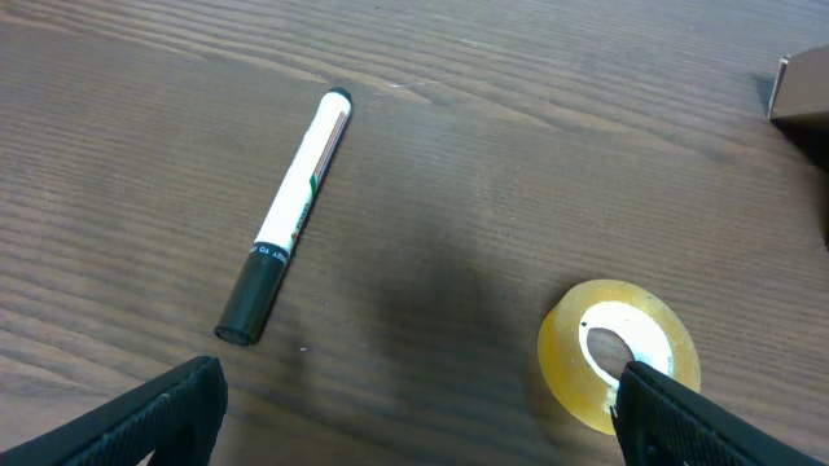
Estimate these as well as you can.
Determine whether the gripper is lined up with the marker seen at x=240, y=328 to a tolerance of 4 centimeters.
no

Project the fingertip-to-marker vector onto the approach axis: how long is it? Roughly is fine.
The marker: 5 centimeters.

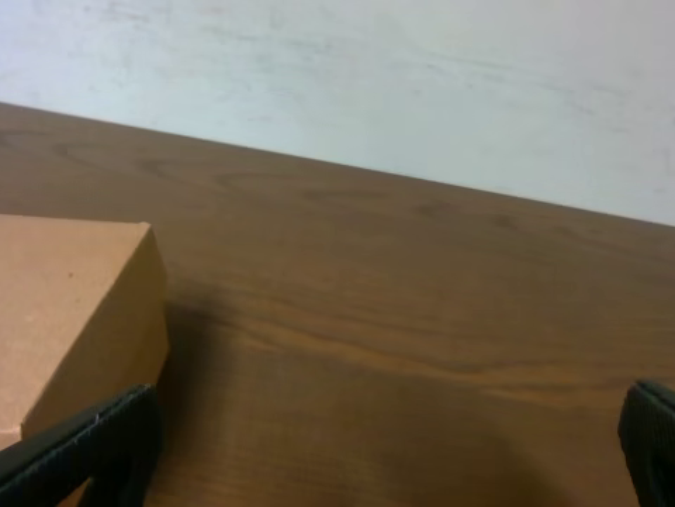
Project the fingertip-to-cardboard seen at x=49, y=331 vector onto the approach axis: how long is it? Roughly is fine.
The cardboard: 7 centimeters.

